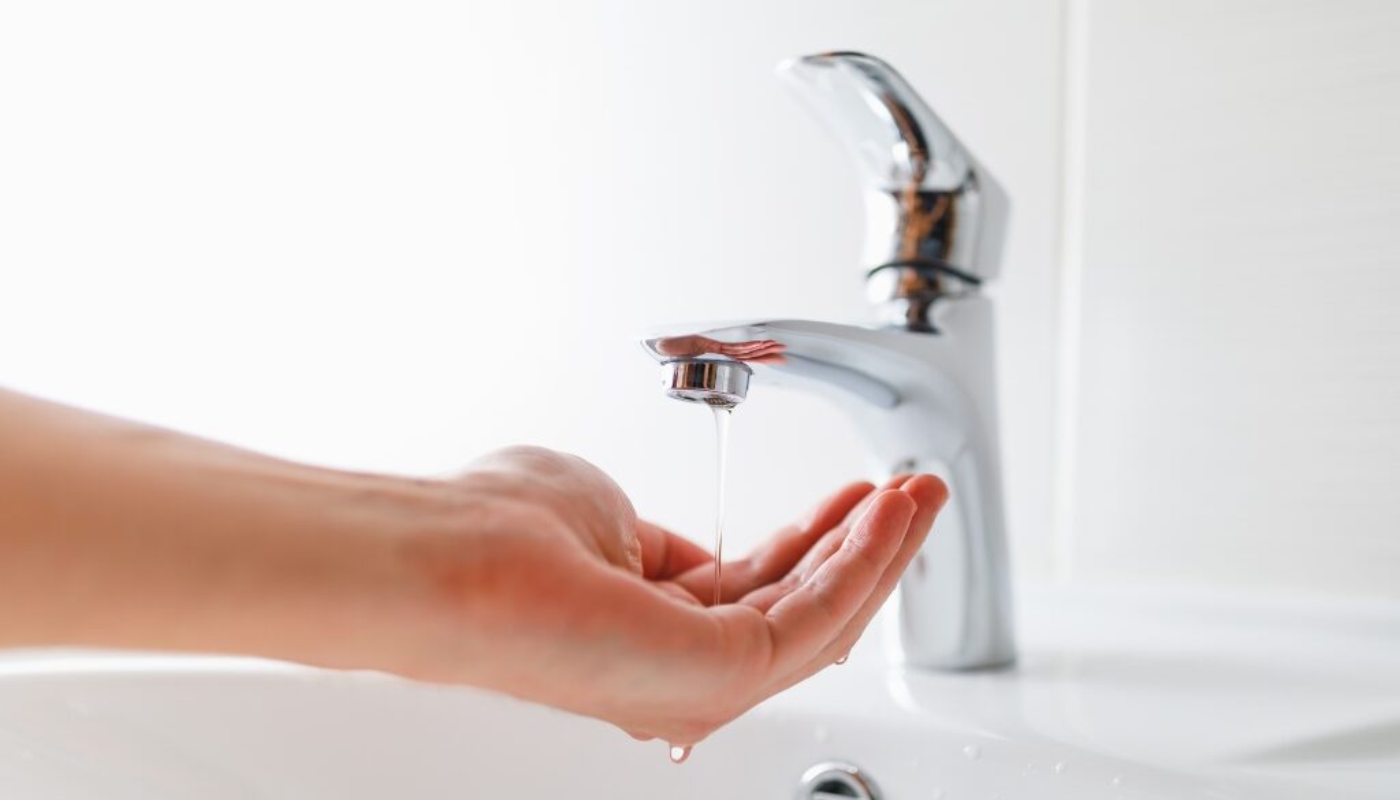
The longest measurement of the chrome faucet is around 183 mm.
The maximum extent of the faucet aerator is roughly 22 mm.
